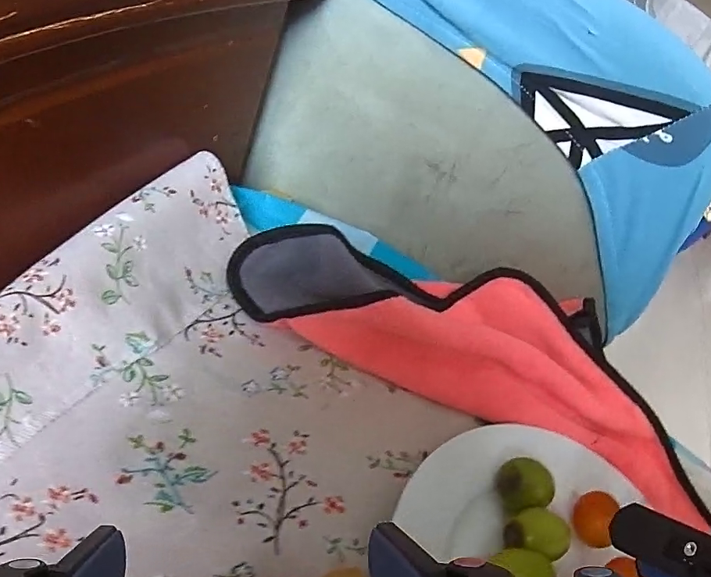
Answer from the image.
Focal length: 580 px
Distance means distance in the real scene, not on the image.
Operator: What's the straight distance from the spot at (182, 100) over to the spot at (215, 4)? A rough figure will do.
Robot: I'd say 7 cm.
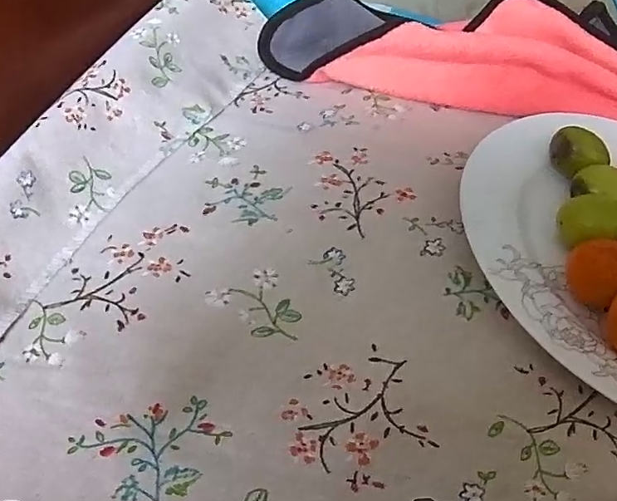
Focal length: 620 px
Operator: What's the straight distance from the spot at (591, 413) over to the spot at (190, 164)? A rough figure will do.
Robot: I'd say 22 cm.
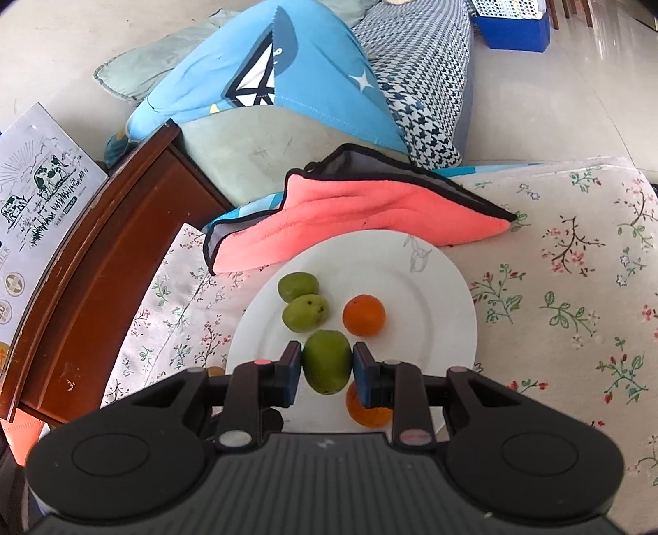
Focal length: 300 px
Operator: What's the straight distance from the spot at (529, 270) over to the spot at (406, 413)? A rough figure will do.
Robot: I'd say 18 cm.
